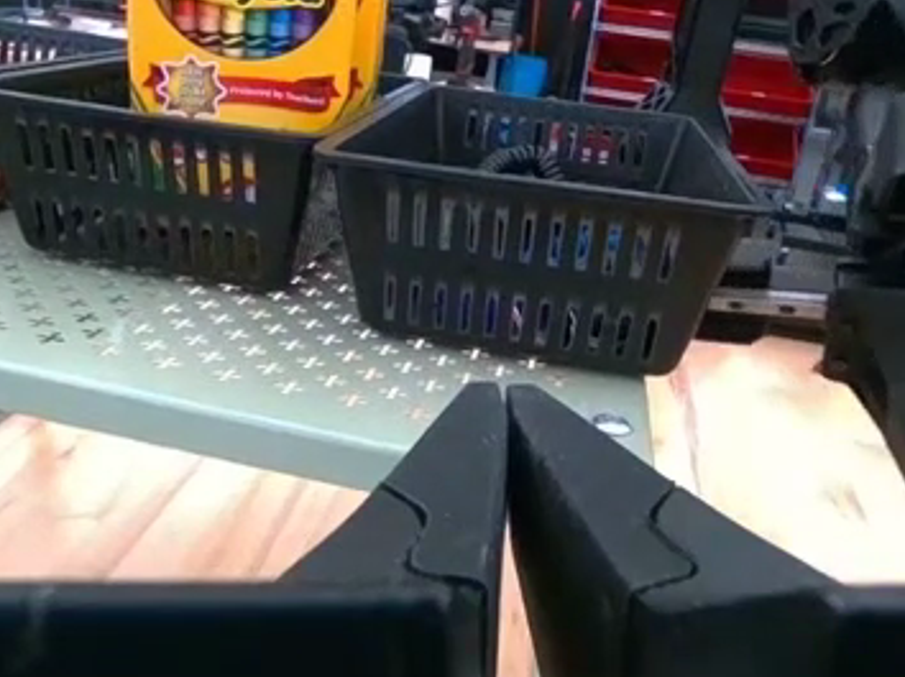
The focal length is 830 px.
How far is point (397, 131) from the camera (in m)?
0.275
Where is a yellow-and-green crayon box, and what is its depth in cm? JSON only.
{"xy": [256, 21], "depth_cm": 26.6}
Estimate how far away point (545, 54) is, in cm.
382.4
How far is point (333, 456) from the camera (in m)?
0.183
